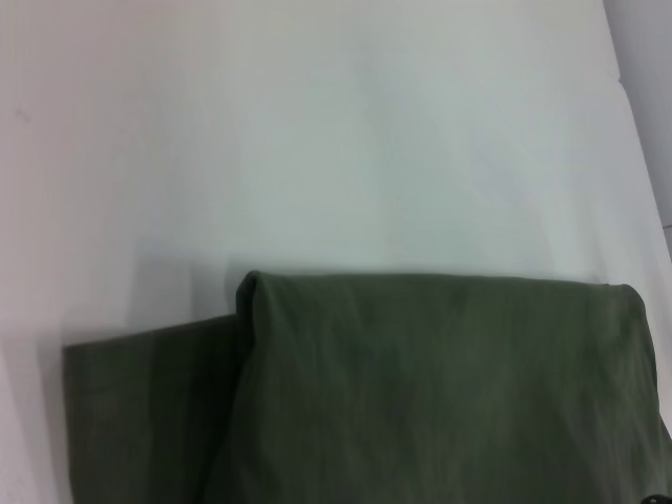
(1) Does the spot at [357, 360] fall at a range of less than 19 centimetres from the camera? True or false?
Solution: false
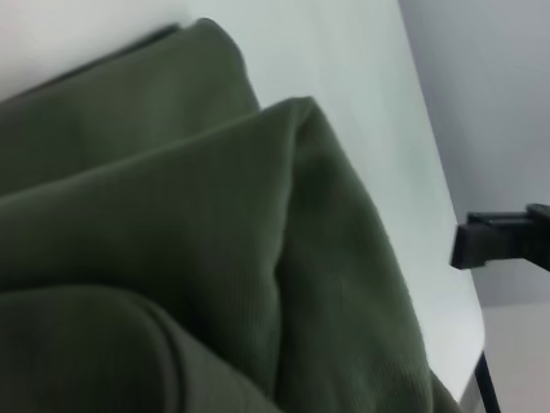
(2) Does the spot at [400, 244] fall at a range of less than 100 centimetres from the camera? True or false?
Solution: true
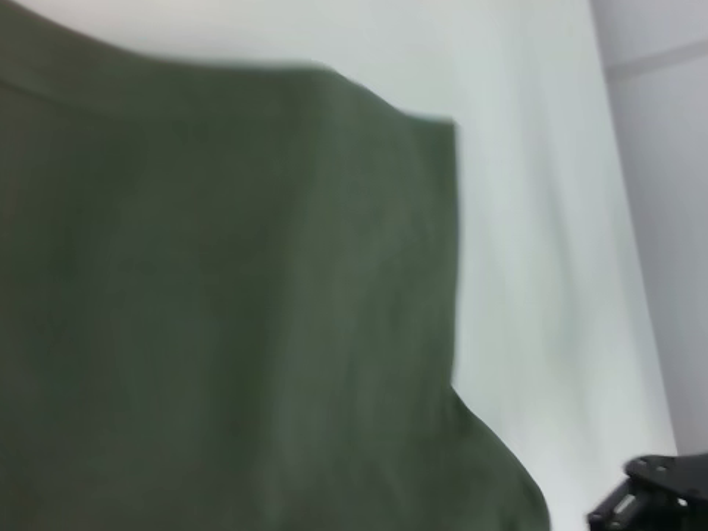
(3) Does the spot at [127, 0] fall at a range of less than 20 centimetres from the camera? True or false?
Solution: false
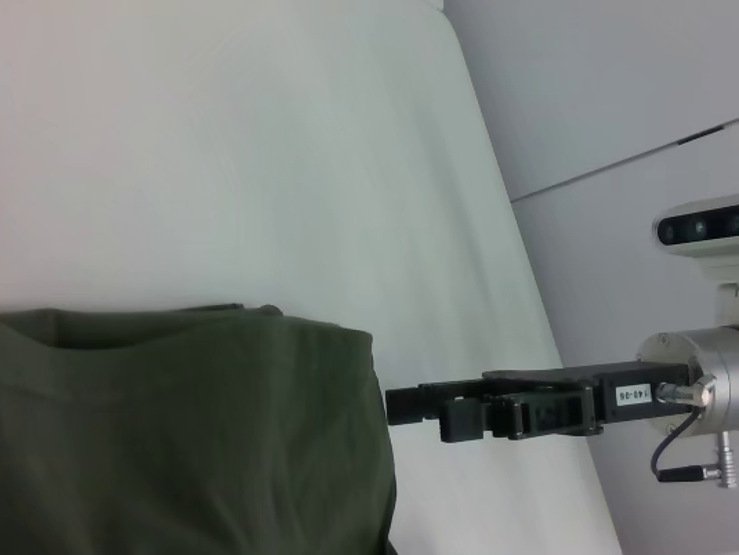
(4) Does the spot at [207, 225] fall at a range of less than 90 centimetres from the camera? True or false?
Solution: true
